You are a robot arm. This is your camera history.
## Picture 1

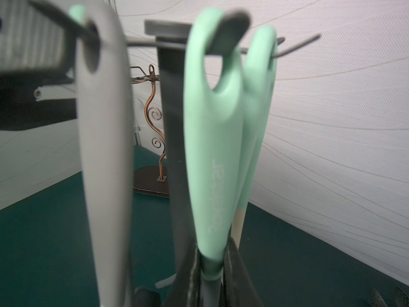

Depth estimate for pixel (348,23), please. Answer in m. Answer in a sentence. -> Pixel (348,23) sits about 0.284 m away.
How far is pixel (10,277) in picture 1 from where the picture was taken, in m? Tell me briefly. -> 0.362 m.
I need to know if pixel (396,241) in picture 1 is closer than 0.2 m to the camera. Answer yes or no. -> no
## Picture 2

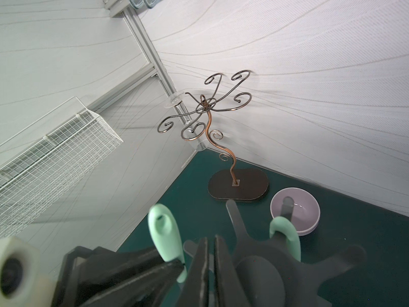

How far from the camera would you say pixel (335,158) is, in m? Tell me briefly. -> 0.436 m.
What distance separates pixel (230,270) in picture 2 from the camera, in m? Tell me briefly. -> Around 0.072 m.
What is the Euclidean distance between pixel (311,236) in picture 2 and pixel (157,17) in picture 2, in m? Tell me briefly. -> Somewhere around 0.698 m.
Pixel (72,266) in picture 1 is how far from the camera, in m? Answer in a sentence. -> Its depth is about 0.383 m.
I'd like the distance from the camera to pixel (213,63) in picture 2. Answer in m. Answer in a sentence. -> Pixel (213,63) in picture 2 sits about 0.468 m away.
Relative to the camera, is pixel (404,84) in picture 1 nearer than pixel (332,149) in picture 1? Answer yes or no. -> yes
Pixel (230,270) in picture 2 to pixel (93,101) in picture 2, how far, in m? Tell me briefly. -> Looks like 0.614 m.
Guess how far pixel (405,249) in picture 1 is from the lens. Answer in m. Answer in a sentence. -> Pixel (405,249) in picture 1 sits about 0.349 m away.
